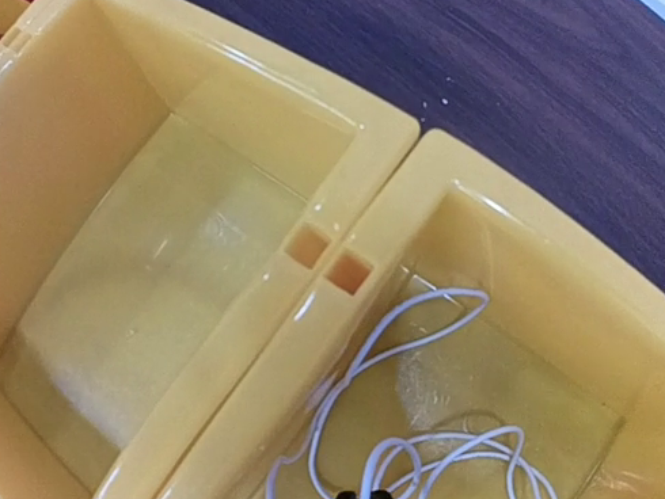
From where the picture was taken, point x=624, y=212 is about 6.3 inches away.
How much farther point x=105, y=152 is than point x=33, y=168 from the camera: 1.1 inches.
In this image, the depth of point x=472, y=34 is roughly 7.3 inches.
